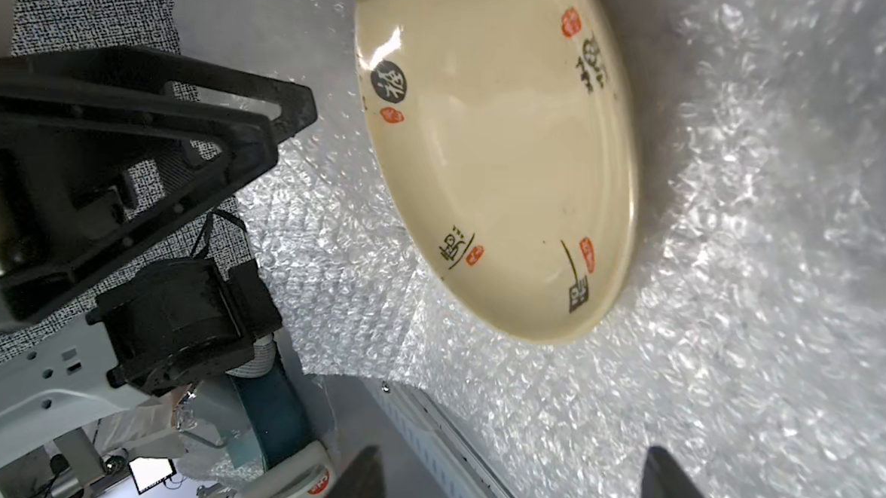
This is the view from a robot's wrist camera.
With the plate located at 499,107 as the goal, is the required motion of the bubble wrap located at 828,301 to the left or to the right in the image?

Left

Looking at the plate located at 499,107, would the bubble wrap located at 828,301 have to come closer to the camera or go farther from it to end up there?

Farther

To bring the bubble wrap located at 828,301 over to the plate located at 499,107, does the robot need to move it down or up in the image?

Up

